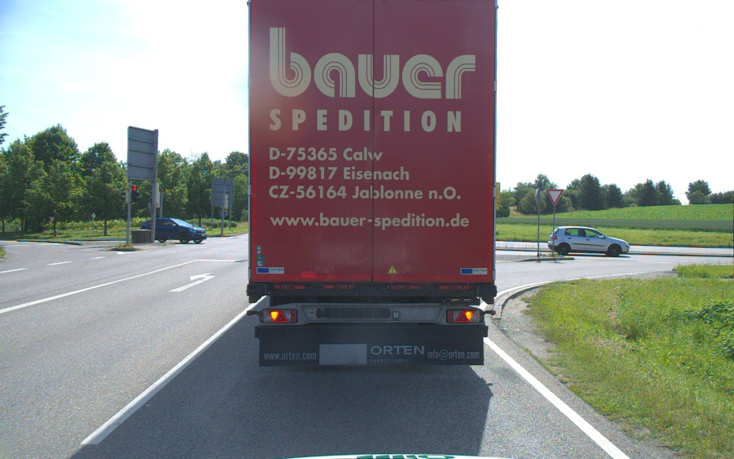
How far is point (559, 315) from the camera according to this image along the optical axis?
35.1 ft

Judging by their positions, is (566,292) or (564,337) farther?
(566,292)

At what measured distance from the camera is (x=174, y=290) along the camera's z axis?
1375 centimetres

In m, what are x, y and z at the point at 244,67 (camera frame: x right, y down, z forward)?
(-1.30, -1.52, 6.22)

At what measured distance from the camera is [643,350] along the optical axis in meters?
8.19

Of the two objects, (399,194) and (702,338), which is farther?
(702,338)

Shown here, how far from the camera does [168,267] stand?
19727 mm

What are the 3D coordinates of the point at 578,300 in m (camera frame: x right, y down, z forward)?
(4.64, 1.61, 13.94)

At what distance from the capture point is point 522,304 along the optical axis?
492 inches

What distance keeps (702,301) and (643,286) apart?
483 cm

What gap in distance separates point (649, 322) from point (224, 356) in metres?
8.39

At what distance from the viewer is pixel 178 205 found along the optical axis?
74.0m

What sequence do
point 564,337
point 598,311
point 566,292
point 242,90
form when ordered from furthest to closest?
point 566,292, point 598,311, point 564,337, point 242,90

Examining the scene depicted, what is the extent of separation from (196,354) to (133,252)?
23506 millimetres

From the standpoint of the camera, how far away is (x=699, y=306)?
11.3 metres

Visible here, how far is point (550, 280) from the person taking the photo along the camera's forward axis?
1875 cm

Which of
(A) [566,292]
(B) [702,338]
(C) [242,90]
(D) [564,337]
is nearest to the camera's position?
(C) [242,90]

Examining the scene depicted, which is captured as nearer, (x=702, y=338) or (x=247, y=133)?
(x=247, y=133)

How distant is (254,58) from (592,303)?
10.3m

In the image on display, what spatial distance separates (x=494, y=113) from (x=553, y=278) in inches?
575

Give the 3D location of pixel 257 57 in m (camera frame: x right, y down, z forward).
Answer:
(-1.17, -1.61, 6.21)

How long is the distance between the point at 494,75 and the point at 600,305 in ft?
29.6

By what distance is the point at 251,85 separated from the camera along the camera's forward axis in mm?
5960
